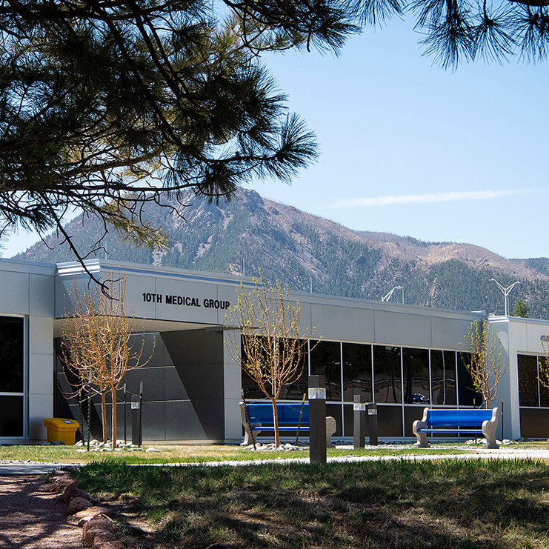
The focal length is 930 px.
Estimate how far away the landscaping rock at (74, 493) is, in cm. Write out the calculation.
Endpoints: (62, 500), (92, 498)
Real size ≈ 25.4 cm
Size in pixels = sqrt((92 - 62)^2 + (500 - 498)^2) = 30 px
Depth = focal length * real size / size in pixels = 930 * 25.4 / 30 = 787.4 cm
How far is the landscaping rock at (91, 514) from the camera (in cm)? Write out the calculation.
Endpoints: (77, 519), (109, 509)
Real size ≈ 25.7 cm
Size in pixels = sqrt((109 - 77)^2 + (519 - 509)^2) = 34 px
Depth = focal length * real size / size in pixels = 930 * 25.7 / 34 = 703.0 cm
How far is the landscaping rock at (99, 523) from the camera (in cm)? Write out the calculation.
Endpoints: (81, 524), (115, 525)
Real size ≈ 23.6 cm
Size in pixels = sqrt((115 - 81)^2 + (525 - 524)^2) = 34 px
Depth = focal length * real size / size in pixels = 930 * 23.6 / 34 = 645.5 cm
